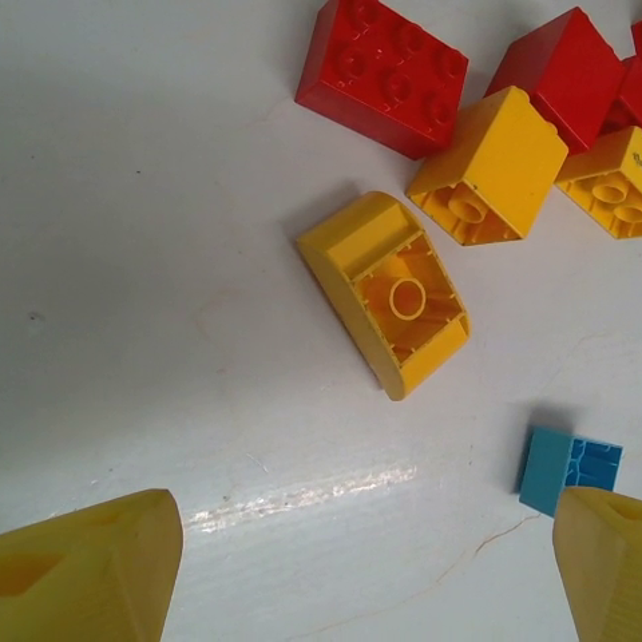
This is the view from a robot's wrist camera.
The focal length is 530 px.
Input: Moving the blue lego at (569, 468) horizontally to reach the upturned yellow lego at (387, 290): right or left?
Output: left
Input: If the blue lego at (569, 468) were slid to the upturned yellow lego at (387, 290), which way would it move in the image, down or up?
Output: up
